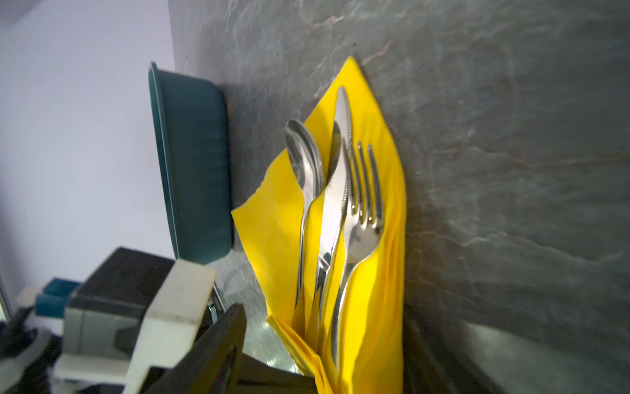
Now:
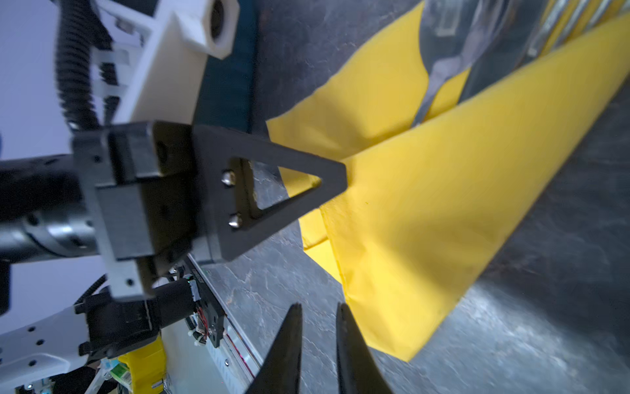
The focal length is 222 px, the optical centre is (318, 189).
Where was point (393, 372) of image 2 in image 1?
out of view
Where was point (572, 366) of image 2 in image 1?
out of view
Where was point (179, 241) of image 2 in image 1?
moved
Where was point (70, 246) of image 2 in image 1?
moved
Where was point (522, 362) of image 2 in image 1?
out of view
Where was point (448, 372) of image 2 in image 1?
out of view
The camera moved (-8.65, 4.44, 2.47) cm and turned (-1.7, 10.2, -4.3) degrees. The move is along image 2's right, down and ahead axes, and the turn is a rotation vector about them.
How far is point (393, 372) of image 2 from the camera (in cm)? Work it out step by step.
In image 1: out of view, so can't triangulate
Estimated depth ≈ 14.6 cm
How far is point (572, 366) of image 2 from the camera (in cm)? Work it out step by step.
In image 1: out of view, so can't triangulate
Estimated depth ≈ 9.0 cm
